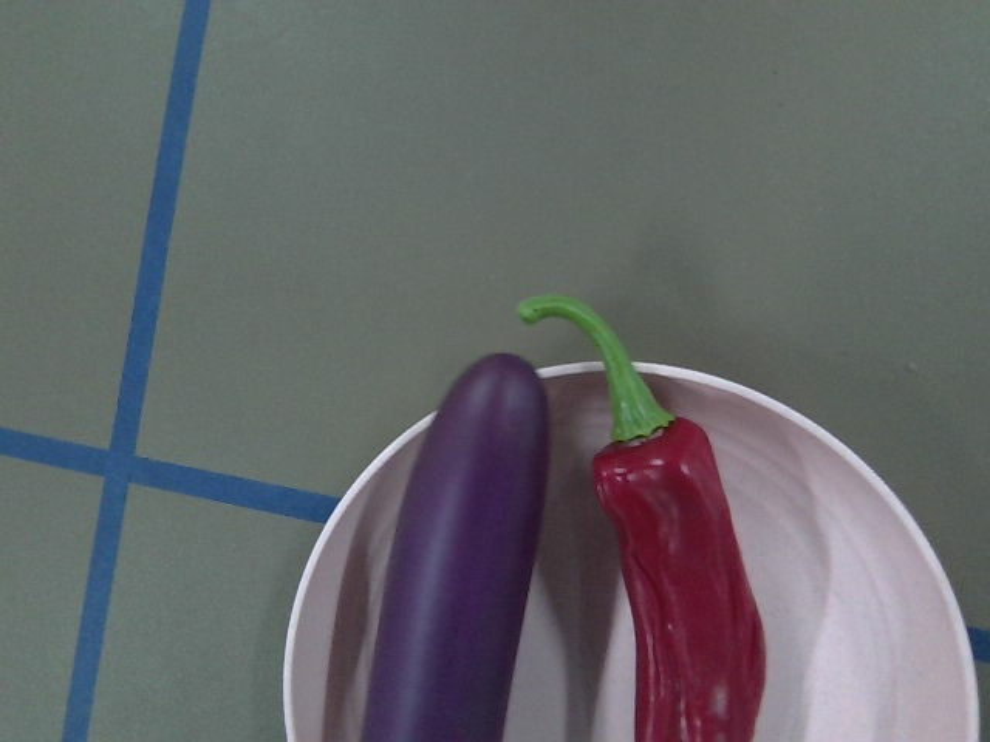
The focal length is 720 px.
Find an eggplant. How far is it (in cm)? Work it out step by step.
Position in the image: (461, 557)
Endpoints: (393, 539), (532, 565)
Span in pixels = sqrt((532 - 393)**2 + (565 - 539)**2) = 141 px
Real span ~ 4.0 cm
Distance from the camera = focal length * real span / span in pixels = 720 * 4.0 / 141 = 20.4 cm
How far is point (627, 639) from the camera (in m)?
0.24
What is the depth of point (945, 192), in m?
0.23
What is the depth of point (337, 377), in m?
0.26
